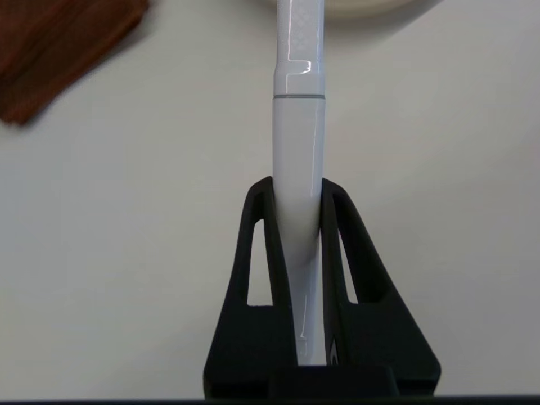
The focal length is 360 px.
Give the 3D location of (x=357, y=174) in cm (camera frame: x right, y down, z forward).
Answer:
(6.2, -2.0, 25.6)

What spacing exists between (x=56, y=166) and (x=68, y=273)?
0.280 ft

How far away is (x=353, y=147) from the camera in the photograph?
0.258 m

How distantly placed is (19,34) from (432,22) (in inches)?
11.67

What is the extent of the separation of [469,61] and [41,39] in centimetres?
30.7

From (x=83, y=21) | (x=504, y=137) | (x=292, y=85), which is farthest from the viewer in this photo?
(x=83, y=21)

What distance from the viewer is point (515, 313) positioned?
23.4cm

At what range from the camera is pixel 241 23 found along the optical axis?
276 mm

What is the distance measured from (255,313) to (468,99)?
0.242 meters

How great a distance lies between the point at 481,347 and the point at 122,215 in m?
0.270

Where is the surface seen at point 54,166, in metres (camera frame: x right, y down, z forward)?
(-0.172, -0.028, 0.289)

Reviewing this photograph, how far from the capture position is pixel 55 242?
0.284 metres

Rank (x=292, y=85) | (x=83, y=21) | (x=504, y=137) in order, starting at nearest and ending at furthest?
(x=292, y=85) < (x=504, y=137) < (x=83, y=21)

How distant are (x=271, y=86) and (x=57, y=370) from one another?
0.889 feet

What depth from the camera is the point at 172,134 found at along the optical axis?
277 mm

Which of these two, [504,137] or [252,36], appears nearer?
[504,137]

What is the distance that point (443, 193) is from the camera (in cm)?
24.7

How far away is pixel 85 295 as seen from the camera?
0.277 meters

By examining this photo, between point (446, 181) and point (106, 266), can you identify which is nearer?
point (446, 181)

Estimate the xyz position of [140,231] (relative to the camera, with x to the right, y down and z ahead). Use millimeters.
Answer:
(-98, 22, 275)

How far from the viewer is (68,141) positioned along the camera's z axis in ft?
0.947

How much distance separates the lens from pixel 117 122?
0.932 feet

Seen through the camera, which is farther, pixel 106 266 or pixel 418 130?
pixel 106 266
